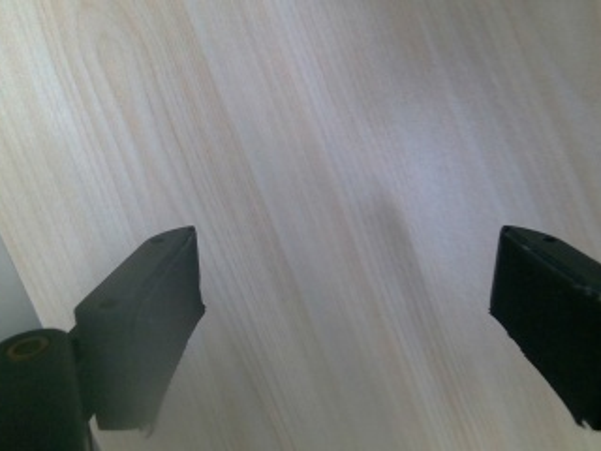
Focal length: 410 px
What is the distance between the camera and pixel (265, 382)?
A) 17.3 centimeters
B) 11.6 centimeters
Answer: A
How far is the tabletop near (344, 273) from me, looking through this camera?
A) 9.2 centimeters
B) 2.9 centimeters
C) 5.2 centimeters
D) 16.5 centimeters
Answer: D
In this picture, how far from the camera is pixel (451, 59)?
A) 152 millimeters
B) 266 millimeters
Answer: A
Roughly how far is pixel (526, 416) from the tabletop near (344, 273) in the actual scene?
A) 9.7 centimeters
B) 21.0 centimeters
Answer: A
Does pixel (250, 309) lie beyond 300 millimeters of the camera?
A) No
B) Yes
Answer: A
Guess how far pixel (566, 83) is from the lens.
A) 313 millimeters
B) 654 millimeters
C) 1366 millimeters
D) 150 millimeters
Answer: D
